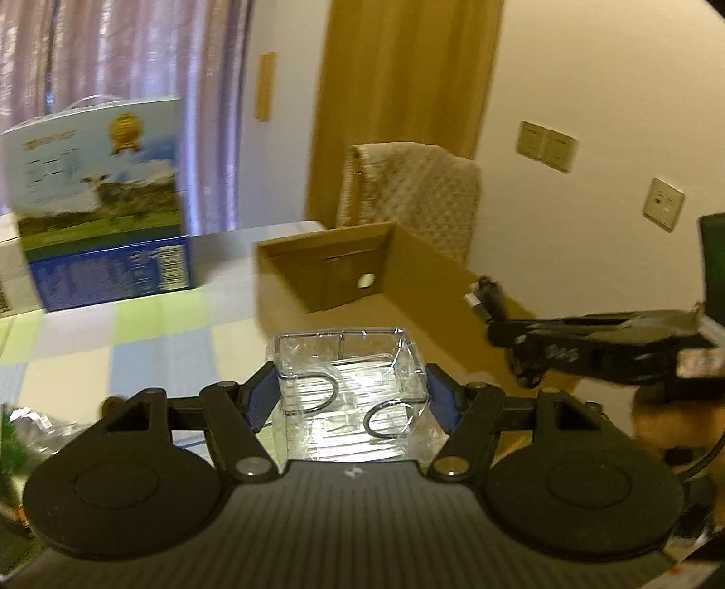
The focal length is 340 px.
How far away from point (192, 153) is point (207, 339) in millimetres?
1130

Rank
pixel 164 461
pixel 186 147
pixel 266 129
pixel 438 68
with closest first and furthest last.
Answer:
pixel 164 461 → pixel 438 68 → pixel 266 129 → pixel 186 147

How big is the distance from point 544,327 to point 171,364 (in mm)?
392

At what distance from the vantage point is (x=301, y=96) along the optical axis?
26.75 inches

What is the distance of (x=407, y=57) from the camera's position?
2.083 ft

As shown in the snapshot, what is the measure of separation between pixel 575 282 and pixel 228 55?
1.423 metres

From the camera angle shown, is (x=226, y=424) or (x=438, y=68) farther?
(x=438, y=68)

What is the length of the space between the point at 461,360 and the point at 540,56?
2.563 ft

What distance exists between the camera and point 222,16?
93.5 centimetres

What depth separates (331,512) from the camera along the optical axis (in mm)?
48

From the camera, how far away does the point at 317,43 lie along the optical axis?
1.882 ft

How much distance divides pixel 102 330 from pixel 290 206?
557 mm

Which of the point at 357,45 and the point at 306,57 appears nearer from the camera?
the point at 357,45

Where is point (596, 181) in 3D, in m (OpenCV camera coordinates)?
(0.552, -0.240, 0.600)

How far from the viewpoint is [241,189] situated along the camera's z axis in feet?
4.343

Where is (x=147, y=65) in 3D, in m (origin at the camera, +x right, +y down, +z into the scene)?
(-0.816, -0.876, 0.934)

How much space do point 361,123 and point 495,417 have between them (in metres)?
0.722

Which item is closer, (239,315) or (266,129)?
(239,315)

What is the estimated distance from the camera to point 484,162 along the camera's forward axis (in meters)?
0.872

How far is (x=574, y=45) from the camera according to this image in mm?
522

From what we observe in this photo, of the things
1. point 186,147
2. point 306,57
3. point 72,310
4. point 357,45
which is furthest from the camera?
point 186,147

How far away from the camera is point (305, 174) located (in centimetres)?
72.1

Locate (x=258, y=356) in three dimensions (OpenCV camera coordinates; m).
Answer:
(-0.119, 0.086, 0.406)
